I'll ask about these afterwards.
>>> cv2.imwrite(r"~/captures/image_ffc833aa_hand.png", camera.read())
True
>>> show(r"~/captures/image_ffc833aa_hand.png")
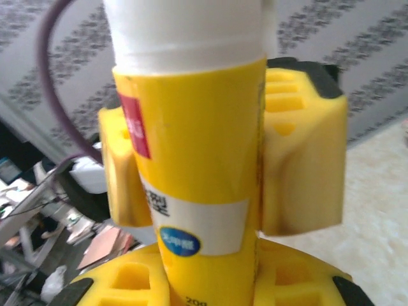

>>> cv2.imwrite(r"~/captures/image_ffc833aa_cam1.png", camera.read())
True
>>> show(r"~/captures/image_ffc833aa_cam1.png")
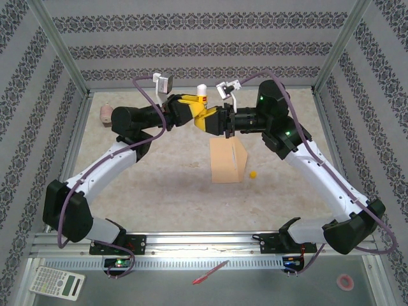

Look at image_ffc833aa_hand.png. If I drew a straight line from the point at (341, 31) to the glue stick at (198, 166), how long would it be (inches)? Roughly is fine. 29 inches
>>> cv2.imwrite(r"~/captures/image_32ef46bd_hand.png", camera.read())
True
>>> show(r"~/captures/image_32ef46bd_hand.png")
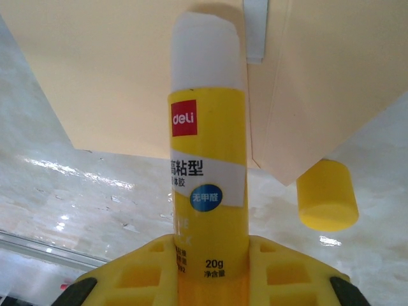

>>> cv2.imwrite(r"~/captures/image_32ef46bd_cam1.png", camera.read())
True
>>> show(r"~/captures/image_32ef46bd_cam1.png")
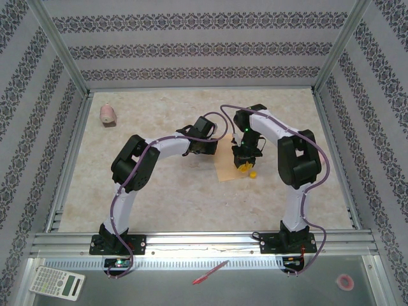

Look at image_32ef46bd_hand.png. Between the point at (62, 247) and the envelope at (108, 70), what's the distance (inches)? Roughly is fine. 11 inches
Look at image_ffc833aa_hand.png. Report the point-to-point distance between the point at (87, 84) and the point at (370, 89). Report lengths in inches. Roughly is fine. 30 inches
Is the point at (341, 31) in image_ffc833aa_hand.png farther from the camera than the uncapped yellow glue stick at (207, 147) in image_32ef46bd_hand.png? Yes
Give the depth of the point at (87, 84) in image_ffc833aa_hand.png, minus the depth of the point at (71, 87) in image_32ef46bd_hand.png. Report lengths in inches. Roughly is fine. 21 inches
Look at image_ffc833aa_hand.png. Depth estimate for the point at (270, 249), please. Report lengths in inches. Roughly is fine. 3 inches
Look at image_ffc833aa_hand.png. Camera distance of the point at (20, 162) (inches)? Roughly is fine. 30 inches
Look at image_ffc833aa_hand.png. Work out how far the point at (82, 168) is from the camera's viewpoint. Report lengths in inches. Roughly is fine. 13 inches
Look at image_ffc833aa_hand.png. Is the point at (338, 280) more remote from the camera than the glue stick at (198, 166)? Yes
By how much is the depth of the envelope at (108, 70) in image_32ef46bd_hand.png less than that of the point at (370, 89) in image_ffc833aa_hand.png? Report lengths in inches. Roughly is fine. 23 inches
